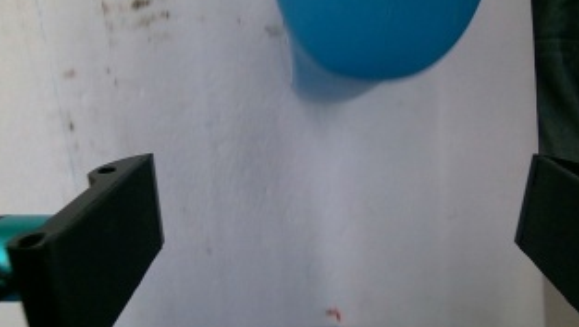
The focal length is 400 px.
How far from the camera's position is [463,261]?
0.264 m

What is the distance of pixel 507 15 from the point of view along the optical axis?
24.4 centimetres

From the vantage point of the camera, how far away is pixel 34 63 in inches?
9.69

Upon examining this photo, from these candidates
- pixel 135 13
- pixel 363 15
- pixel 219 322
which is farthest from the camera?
pixel 219 322

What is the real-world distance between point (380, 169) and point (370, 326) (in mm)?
107

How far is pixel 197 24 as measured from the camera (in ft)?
0.799

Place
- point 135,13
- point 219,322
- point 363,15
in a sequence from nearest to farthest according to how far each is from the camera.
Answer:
point 363,15, point 135,13, point 219,322

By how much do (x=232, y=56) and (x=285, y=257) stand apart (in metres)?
0.132

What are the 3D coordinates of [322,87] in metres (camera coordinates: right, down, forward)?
(0.021, -0.047, 0.247)

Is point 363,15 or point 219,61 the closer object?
point 363,15

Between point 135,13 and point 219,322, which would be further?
point 219,322

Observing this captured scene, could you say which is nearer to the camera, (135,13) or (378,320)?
(135,13)

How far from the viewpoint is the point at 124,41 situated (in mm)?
245

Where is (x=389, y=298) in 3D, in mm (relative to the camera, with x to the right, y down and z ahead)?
(67, 90, 266)

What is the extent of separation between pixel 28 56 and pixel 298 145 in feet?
0.562

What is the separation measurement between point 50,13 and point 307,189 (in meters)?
0.187

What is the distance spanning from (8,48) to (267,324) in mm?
235

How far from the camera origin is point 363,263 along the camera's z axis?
263 mm

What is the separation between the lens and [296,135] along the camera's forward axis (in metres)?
0.253

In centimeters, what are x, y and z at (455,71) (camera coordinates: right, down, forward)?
(10.5, -5.8, 24.9)

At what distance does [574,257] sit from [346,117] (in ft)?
0.584

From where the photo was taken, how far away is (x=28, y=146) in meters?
0.253

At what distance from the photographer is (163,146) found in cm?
25.3
